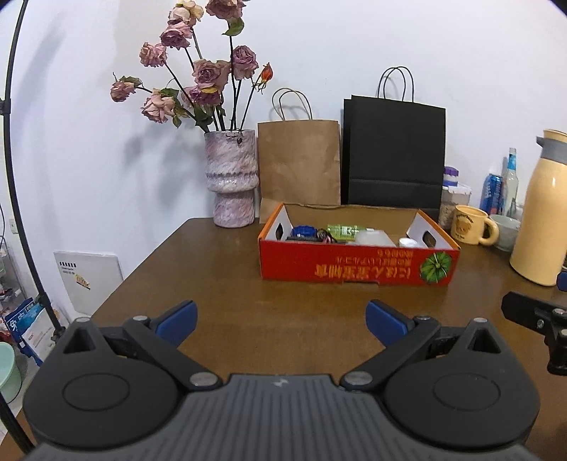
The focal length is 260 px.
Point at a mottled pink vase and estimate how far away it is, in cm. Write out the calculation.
Location: (231, 170)
Edges: (207, 181), (258, 177)
Size in pixels = sqrt((258 - 207)**2 + (181 - 177)**2) = 51 px
True size ~ 12.6 cm
Depth = focal length * true size / size in pixels = 260 * 12.6 / 51 = 64.2 cm
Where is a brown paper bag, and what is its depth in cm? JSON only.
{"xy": [298, 153], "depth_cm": 62.8}
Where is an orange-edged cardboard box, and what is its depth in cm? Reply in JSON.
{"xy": [300, 261], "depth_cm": 40.4}
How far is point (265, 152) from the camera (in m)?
0.651
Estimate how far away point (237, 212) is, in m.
0.644
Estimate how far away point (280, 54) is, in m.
0.585
